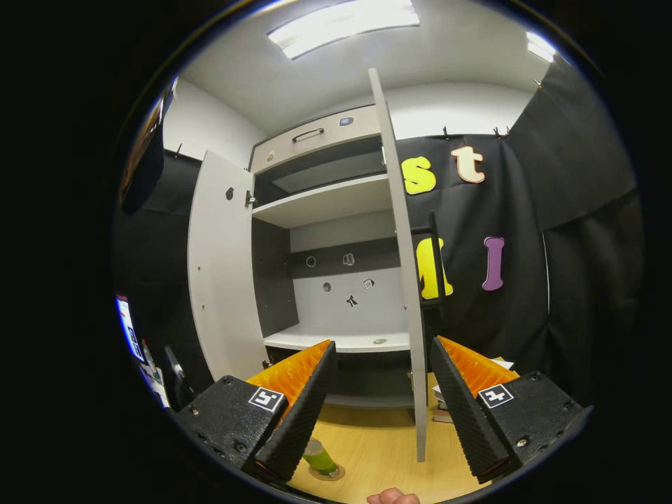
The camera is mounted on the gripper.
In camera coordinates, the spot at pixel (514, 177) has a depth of 72.8 cm.
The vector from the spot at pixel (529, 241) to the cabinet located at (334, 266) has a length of 94.2 cm.
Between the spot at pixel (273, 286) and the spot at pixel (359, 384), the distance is 48.3 cm.
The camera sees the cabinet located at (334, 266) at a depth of 81.4 cm.
